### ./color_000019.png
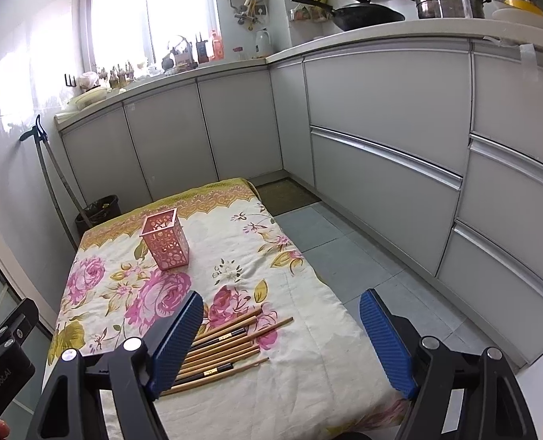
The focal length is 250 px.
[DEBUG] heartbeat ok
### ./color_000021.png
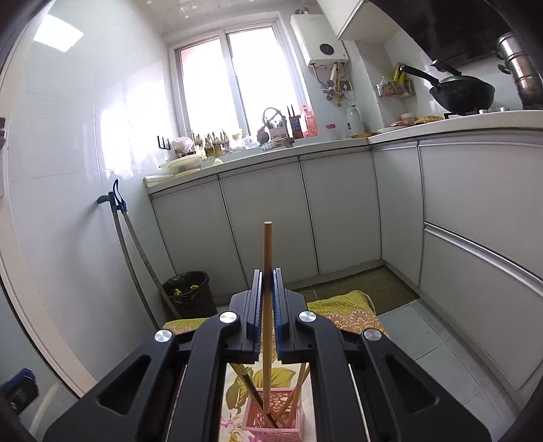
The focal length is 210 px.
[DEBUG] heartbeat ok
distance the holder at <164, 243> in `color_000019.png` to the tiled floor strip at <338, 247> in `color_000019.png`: 0.680 metres.
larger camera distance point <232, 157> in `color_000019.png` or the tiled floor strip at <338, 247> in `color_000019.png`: Point <232, 157> in `color_000019.png`.
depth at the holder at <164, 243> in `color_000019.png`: 0.457 metres.
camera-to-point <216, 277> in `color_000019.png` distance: 0.446 metres.
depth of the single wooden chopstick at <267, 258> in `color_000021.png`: 0.121 metres.
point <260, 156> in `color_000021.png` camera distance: 0.951 metres.
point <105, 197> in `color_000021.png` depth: 0.573 metres.
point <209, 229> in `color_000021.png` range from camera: 1.043 metres.
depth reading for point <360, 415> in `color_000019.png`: 0.200 metres.
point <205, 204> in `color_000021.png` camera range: 1.011 metres.
